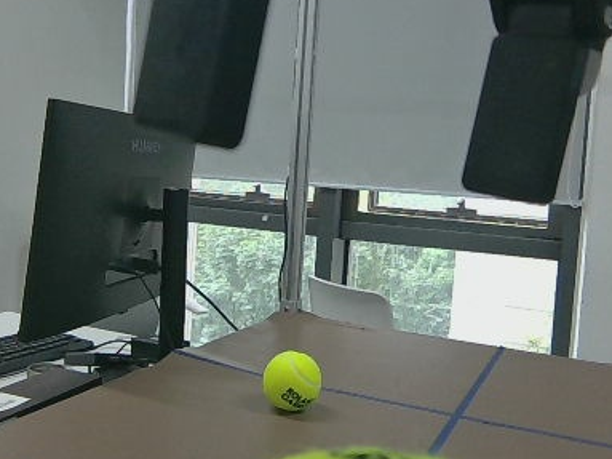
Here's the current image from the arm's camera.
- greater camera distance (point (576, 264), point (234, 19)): Point (576, 264).
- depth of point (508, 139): 0.17 metres.
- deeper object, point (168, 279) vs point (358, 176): Point (358, 176).
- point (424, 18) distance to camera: 2.46 metres.
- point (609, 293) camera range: 2.24 metres.
